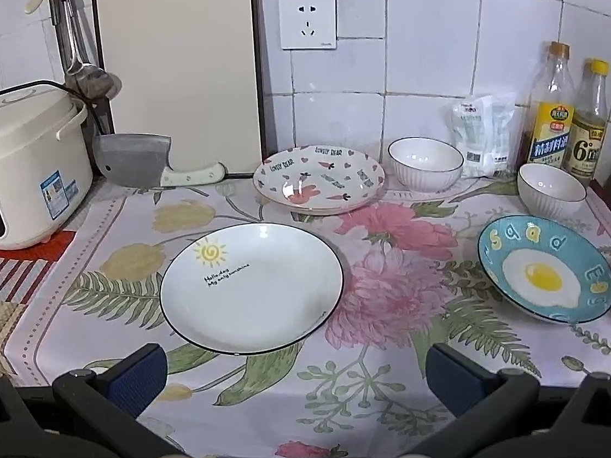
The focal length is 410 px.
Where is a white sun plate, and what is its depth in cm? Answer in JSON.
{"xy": [252, 287], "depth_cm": 47.6}
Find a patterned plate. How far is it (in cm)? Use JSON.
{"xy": [320, 177], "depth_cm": 65.8}
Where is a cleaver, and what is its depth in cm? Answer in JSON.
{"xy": [140, 167], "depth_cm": 66.6}
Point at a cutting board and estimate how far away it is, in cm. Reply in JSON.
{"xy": [178, 68], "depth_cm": 58.4}
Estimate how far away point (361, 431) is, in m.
0.373
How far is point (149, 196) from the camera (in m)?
0.633
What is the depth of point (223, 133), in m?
0.638
